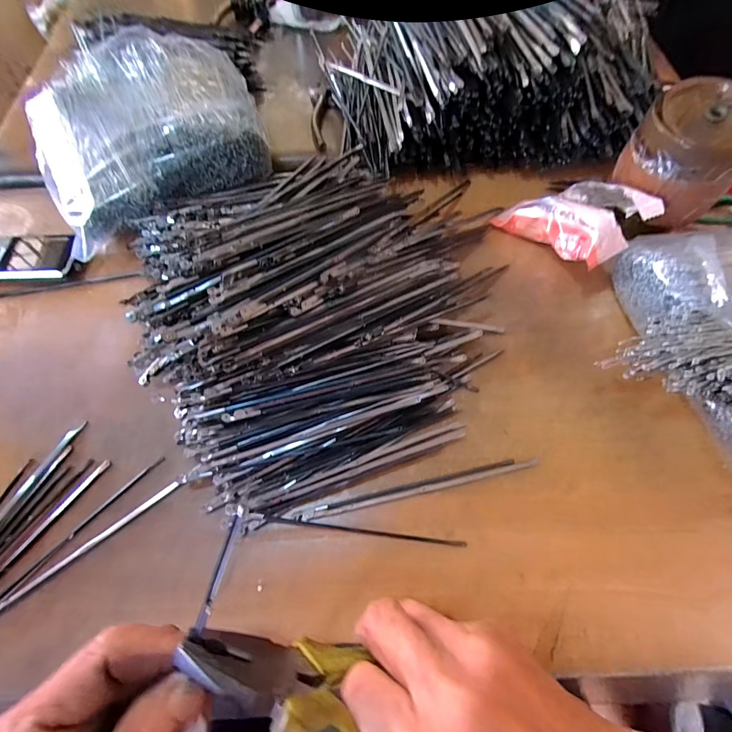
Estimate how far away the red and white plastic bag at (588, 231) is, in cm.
32.8
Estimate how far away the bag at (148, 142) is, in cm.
40.8
